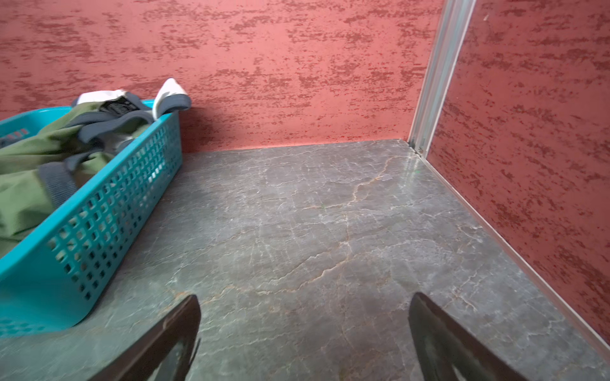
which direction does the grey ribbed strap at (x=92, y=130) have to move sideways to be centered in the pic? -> right
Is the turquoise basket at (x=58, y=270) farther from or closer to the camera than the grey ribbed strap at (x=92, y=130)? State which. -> closer
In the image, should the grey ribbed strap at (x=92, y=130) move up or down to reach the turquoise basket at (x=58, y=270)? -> down
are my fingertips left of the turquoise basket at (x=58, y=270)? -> No
